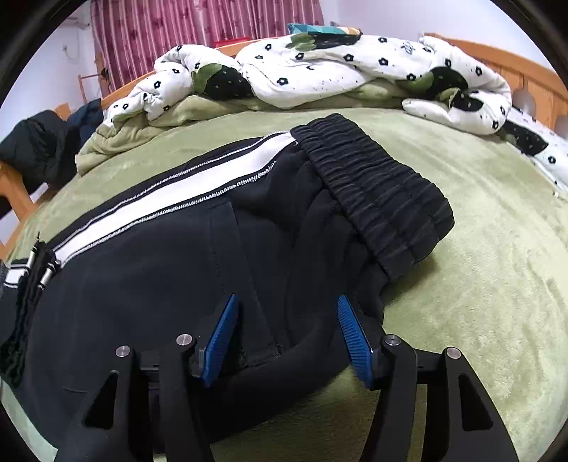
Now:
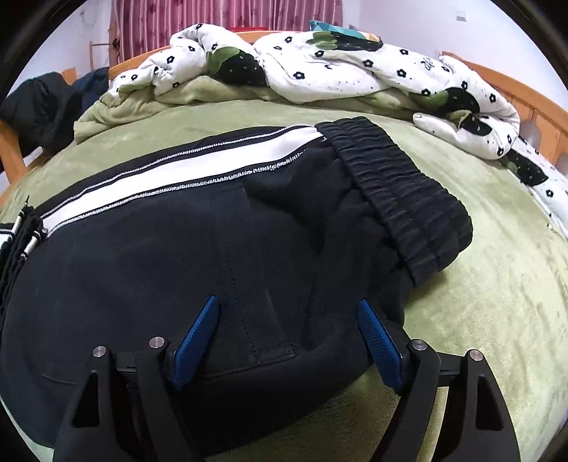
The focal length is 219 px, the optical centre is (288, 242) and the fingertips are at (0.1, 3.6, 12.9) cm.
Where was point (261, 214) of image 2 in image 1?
[246, 225]
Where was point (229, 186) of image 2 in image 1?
[217, 202]
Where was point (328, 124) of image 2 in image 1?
[302, 127]
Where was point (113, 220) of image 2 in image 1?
[118, 245]
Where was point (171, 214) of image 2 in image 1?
[169, 234]
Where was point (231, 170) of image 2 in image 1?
[218, 186]
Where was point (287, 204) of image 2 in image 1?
[268, 212]
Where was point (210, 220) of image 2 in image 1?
[203, 236]
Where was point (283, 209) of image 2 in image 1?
[267, 217]
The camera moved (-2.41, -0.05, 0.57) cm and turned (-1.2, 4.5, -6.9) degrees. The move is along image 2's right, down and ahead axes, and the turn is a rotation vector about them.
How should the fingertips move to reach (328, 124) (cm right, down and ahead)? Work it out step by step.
In image 1: (302, 127)
Lens distortion: too large to triangulate
Estimated depth ≈ 16.9 cm
Right of the camera ≈ 3.6 cm
Down from the camera ≈ -10.3 cm
From the fingertips = (right, down, depth) − fingertips = (3.6, -10.3, 16.9) − (0.1, 3.6, 12.9) = (3.5, -13.9, 4.0) cm
Between the fingers? no
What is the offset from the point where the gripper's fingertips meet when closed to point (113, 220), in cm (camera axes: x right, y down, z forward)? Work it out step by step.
In image 1: (118, 245)
Lens distortion: too large to triangulate
Estimated depth ≈ 14.2 cm
Right of the camera ≈ -14.8 cm
Down from the camera ≈ -1.9 cm
From the fingertips = (right, down, depth) − fingertips = (-14.8, -1.9, 14.2) − (0.1, 3.6, 12.9) = (-14.9, -5.5, 1.3) cm
Between the fingers? no
